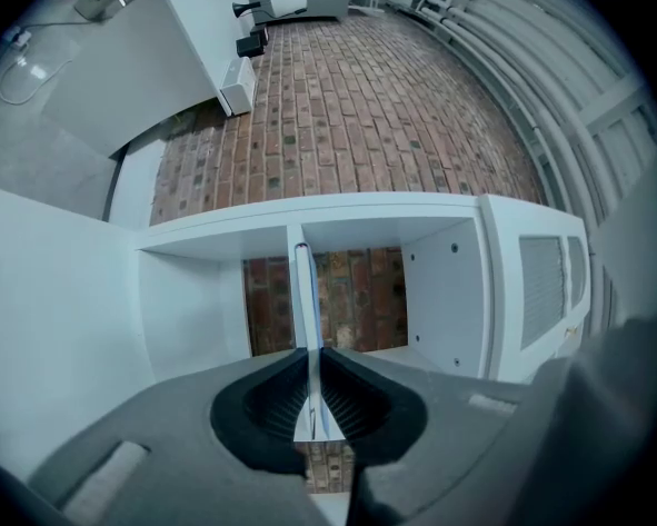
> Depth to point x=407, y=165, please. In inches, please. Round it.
21
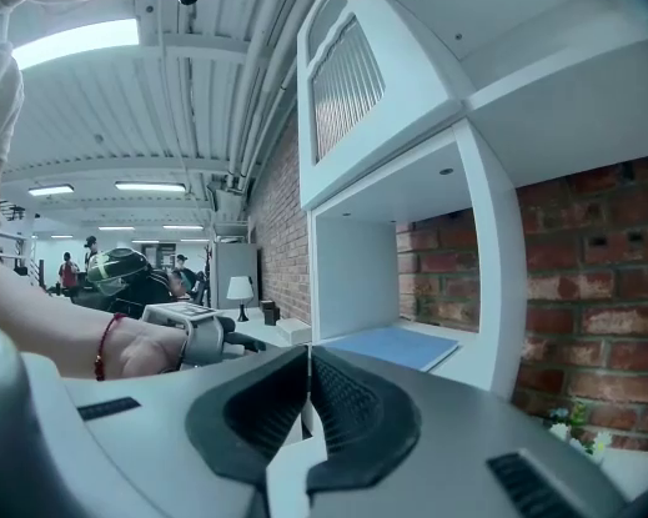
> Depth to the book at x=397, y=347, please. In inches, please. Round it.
10
